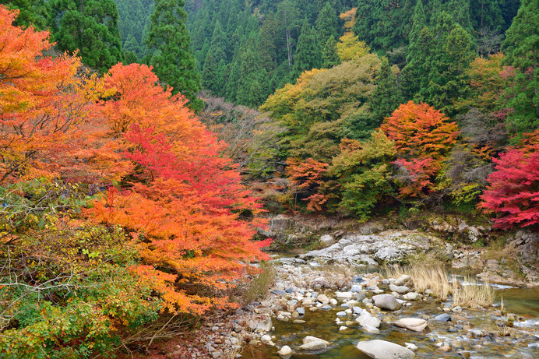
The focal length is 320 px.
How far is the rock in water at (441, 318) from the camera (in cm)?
743.8
